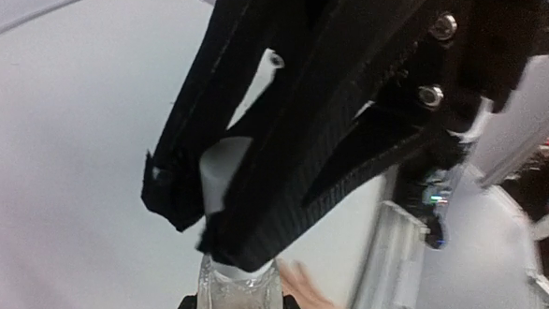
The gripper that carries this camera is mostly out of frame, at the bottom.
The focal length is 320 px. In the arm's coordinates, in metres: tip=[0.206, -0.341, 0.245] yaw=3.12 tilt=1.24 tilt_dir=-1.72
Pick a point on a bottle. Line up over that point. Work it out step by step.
Bottle: pixel (240, 302)
Spot straight below the gripper: (242, 306)
Gap right in the picture: about -0.009 m
Gap up in the picture: about -0.006 m
Picture right, in the arm's axes = (cos(yaw), sin(yaw)) = (cos(3.12), sin(3.12)) = (-1.000, 0.022)
Picture up, in the arm's axes = (-sin(yaw), cos(yaw)) = (-0.022, -1.000)
Move = gap right * picture right + gap up * picture up = -0.009 * (-1.000, 0.022) + (-0.006) * (-0.022, -1.000) = (0.009, 0.006) m
Target = tip + move = (0.206, -0.341) + (0.009, 0.006) = (0.215, -0.335) m
Distance to move = sqrt(0.009^2 + 0.006^2) = 0.011 m
Lined up to begin with (within 0.02 m)? 0.011 < 0.02, so yes
